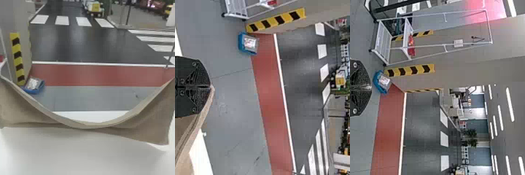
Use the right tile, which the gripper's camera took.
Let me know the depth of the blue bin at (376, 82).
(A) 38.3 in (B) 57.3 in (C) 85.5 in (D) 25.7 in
(C) 85.5 in
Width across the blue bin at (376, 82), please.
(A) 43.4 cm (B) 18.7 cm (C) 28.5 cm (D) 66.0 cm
(C) 28.5 cm
